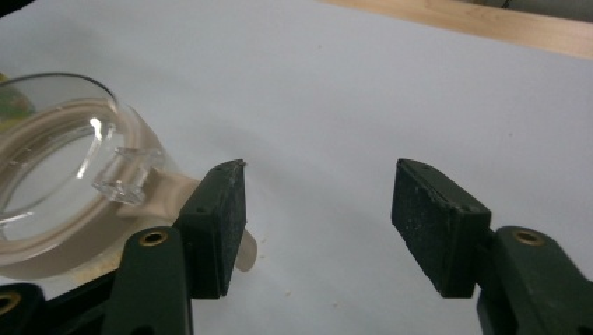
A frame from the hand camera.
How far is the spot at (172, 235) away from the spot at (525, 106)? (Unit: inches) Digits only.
10.2
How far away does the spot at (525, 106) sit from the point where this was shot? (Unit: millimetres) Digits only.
225
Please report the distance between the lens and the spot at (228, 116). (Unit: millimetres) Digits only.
264
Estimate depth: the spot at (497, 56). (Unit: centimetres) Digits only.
26.0
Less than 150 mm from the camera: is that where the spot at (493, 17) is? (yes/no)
No
